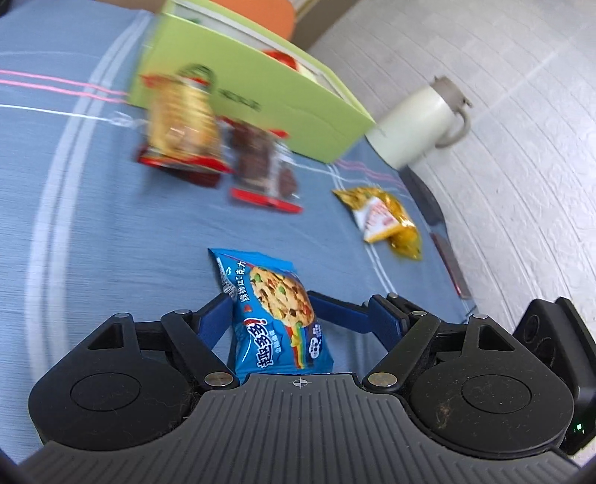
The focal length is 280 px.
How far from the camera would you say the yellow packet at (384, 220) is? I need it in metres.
0.337 metres

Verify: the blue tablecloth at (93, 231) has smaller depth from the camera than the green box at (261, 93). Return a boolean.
True

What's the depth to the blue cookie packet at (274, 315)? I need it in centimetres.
14.3 centimetres

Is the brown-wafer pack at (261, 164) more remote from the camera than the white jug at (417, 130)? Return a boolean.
False

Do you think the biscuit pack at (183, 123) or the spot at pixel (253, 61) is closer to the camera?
The biscuit pack at (183, 123)

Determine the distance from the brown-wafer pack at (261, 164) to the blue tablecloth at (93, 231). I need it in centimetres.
14.6 centimetres

